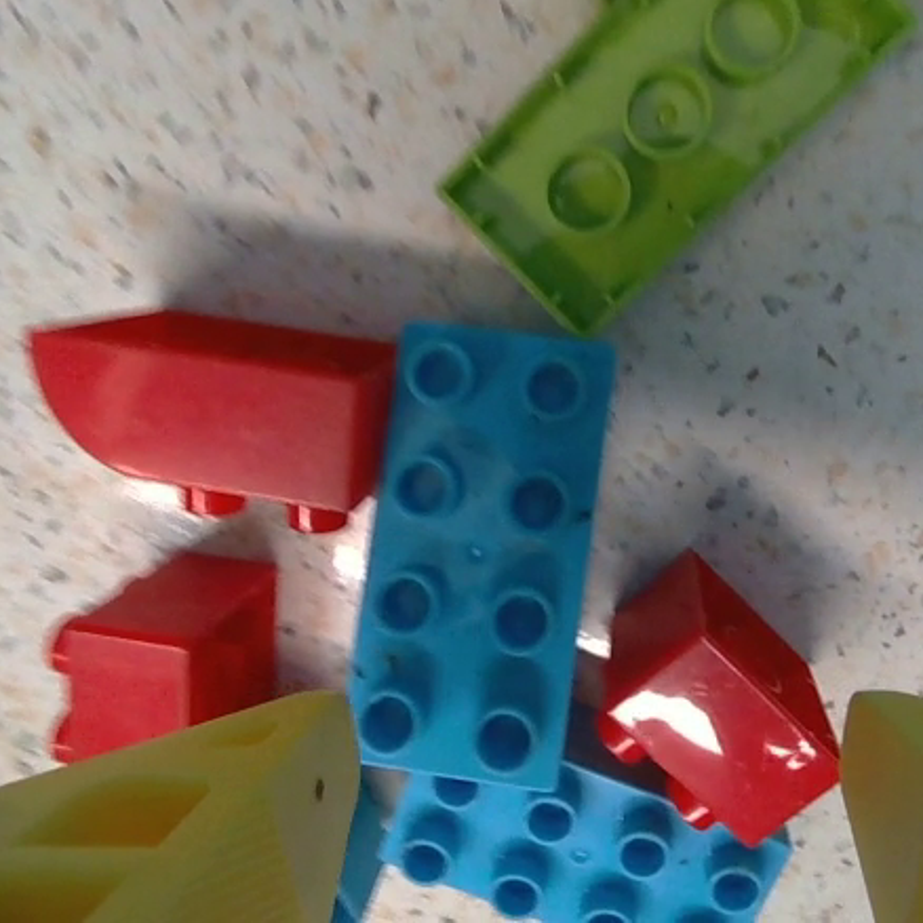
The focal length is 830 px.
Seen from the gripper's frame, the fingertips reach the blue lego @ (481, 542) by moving 0.016 metres to the left, 0.006 metres up and 0.029 metres forward.
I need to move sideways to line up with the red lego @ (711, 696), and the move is 0.016 metres to the right.
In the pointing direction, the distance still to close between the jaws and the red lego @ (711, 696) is 0.019 metres.
